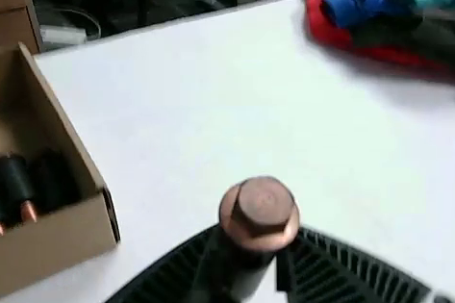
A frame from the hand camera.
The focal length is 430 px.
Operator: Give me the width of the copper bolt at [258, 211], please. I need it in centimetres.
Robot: 2.3 centimetres
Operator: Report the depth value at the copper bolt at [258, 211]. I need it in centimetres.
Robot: 11.8 centimetres
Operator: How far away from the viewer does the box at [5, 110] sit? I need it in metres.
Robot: 0.319 metres
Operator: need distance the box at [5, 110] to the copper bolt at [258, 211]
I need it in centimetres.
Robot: 27.8 centimetres
